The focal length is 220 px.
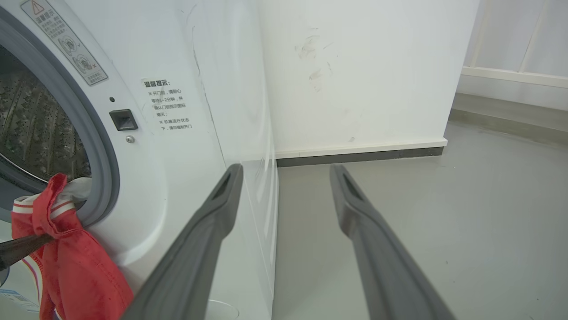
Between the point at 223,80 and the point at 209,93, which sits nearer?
the point at 209,93

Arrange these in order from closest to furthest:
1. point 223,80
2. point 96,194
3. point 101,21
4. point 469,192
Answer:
1. point 101,21
2. point 223,80
3. point 96,194
4. point 469,192

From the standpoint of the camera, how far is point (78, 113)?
0.727 feet

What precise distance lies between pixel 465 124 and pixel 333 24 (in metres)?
0.931

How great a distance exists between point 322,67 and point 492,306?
2.542ft

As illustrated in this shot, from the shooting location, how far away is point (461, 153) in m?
0.925

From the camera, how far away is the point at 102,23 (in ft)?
0.527

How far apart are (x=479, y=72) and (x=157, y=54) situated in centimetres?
155.4

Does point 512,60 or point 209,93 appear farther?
point 512,60

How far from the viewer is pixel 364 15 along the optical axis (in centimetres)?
67.1

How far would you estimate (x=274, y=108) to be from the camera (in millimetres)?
836

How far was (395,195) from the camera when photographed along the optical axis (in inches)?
30.07

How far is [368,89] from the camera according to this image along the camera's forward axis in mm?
787

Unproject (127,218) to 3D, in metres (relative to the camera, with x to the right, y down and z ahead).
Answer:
(-0.225, 0.084, 0.313)

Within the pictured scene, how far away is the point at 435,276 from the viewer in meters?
0.526

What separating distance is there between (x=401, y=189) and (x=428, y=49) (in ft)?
1.576

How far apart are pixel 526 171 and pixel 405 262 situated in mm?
1137

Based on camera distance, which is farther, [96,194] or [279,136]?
[279,136]

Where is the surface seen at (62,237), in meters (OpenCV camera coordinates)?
(-0.302, 0.106, 0.285)

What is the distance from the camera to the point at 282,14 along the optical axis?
2.209 feet

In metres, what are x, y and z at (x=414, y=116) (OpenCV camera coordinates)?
(0.497, -0.168, 0.834)

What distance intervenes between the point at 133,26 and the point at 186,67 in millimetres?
46

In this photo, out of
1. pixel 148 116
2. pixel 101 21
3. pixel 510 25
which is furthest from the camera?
pixel 510 25
